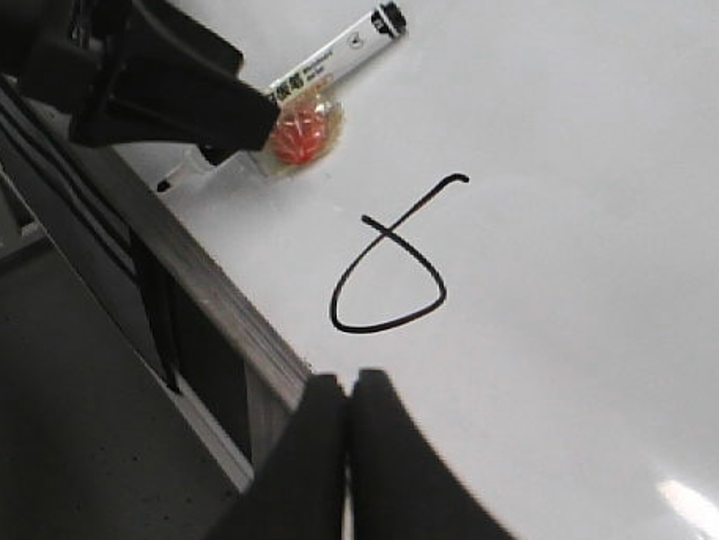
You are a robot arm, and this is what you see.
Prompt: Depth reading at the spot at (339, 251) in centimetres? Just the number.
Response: 33.8

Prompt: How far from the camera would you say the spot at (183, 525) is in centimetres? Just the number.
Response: 113.9

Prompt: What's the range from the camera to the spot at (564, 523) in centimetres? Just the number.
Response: 28.3

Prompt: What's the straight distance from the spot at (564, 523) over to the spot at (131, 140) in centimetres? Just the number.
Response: 20.8

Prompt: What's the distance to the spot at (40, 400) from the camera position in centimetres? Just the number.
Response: 124.1

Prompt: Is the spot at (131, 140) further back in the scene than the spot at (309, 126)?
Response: No

